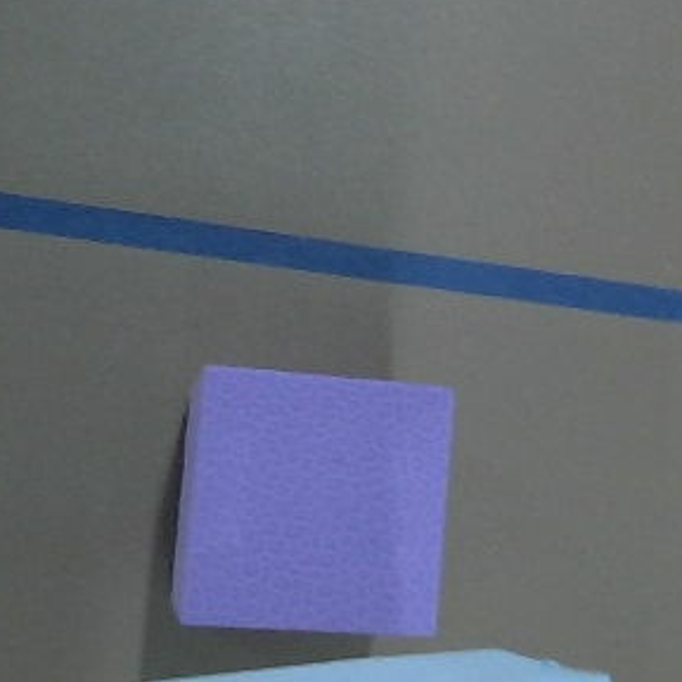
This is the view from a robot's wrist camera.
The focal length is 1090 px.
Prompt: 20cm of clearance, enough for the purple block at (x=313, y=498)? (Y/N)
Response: Y

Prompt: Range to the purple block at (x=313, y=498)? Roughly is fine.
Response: 26cm

